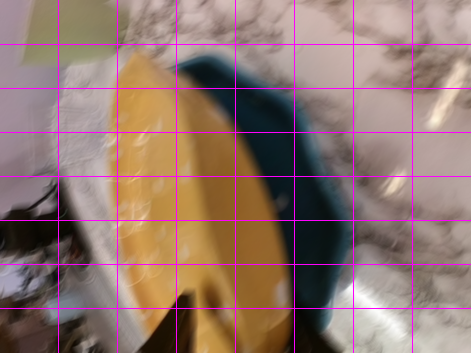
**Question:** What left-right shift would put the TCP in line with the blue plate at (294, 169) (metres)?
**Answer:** 0.028 metres right.

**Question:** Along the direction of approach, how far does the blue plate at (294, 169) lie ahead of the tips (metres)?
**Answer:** 0.040 metres.

